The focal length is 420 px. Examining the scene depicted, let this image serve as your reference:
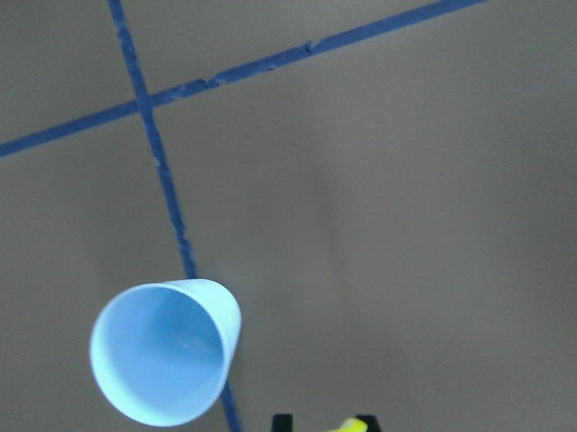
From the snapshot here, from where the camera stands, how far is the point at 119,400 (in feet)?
0.765

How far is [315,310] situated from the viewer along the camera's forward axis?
298 millimetres

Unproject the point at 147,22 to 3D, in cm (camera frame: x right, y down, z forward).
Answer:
(-10.6, -14.4, 31.0)

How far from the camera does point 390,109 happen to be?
293 millimetres

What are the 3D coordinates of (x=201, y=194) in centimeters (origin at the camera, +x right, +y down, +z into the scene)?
(-6.5, -1.5, 30.6)

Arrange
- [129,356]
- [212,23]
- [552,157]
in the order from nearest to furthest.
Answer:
1. [129,356]
2. [552,157]
3. [212,23]

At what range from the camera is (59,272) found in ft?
1.040

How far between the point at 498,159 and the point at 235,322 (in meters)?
0.210

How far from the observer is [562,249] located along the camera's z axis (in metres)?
0.281

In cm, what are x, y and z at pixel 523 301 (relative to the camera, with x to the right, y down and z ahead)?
(15.9, 5.9, 28.4)

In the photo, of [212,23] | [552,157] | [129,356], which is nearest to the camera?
[129,356]

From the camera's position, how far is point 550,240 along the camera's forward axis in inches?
11.11

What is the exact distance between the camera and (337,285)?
296 millimetres

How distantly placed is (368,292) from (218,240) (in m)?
0.114

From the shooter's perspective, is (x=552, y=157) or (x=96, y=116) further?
(x=96, y=116)

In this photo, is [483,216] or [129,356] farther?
[483,216]

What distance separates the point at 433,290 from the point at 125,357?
0.206 metres

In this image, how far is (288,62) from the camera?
0.983 ft

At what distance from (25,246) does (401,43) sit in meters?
0.317

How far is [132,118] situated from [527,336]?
321 millimetres

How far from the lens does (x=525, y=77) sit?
0.283 meters

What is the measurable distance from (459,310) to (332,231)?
103mm
